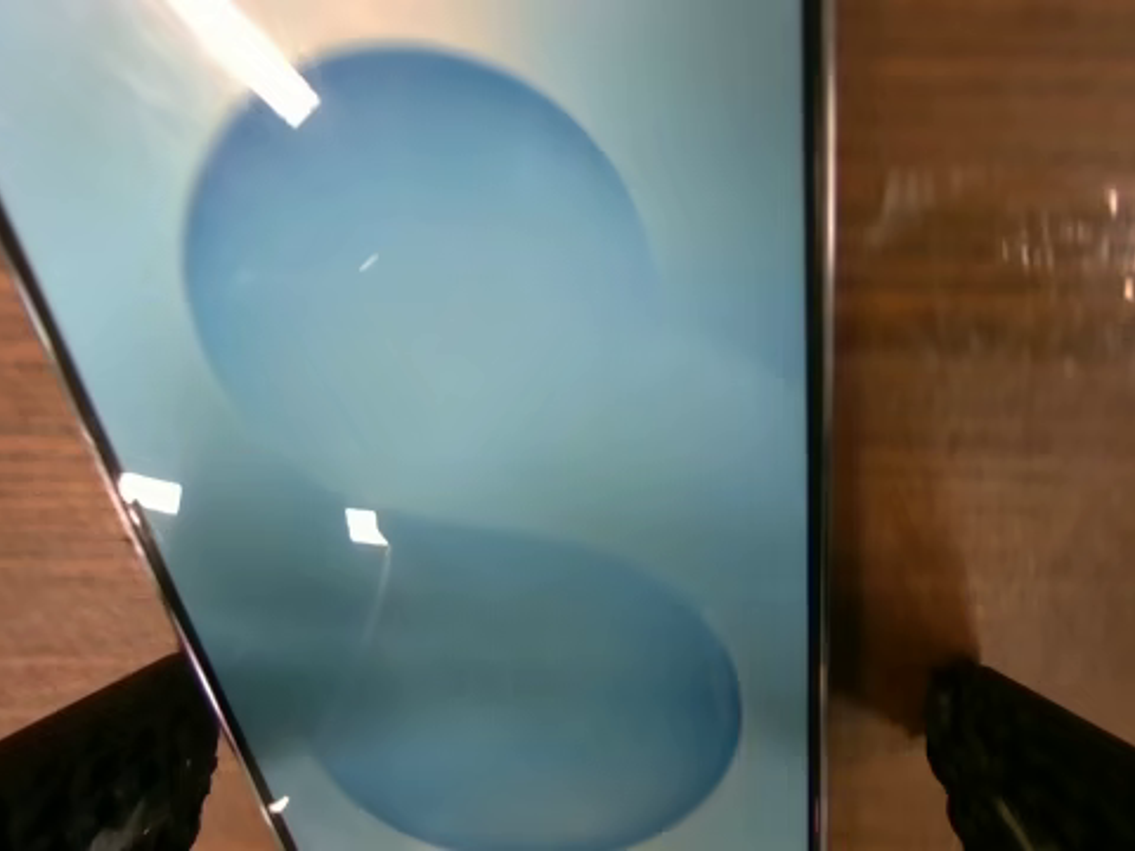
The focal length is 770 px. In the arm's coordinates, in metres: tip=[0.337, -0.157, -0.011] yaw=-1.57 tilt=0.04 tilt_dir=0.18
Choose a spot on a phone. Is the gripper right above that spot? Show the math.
Phone: at (414, 239)
Spot straight below the gripper: (579, 698)
Offset right in the picture ≈ -0.016 m
Offset up in the picture ≈ 0.057 m
Picture right, in the arm's axes = (cos(yaw), sin(yaw)) = (cos(-1.57), sin(-1.57)) = (0.001, -1.000)
Picture up, in the arm's axes = (-sin(yaw), cos(yaw)) = (1.000, 0.001)
Move = offset right · picture right + offset up · picture up = -0.016 · (0.001, -1.000) + 0.057 · (1.000, 0.001) = (0.057, 0.016) m
New position = tip + move = (0.337, -0.157) + (0.057, 0.016) = (0.394, -0.141) m
Distance to move = √(0.057² + 0.016²) = 0.059 m
Lined up (within 0.02 m)? 0.059 ≥ 0.02, so no
